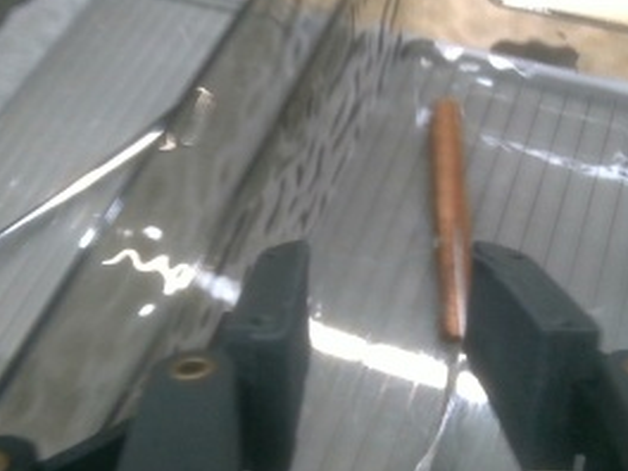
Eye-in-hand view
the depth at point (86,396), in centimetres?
14 cm
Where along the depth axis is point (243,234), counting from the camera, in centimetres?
15 cm
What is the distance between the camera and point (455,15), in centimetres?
24 cm
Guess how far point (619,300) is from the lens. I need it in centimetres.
19 cm
